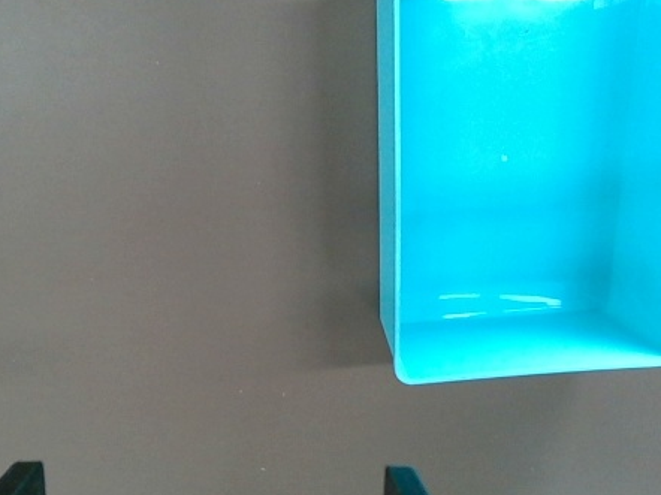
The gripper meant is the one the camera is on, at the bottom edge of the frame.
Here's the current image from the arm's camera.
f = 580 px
Operator: Is it a move to the right to line the TCP up with the bin located at 524,347?
Robot: Yep.
Operator: find the forward offset of the bin located at 524,347 from the fingertips along the tool axis
Robot: 32.5 cm.
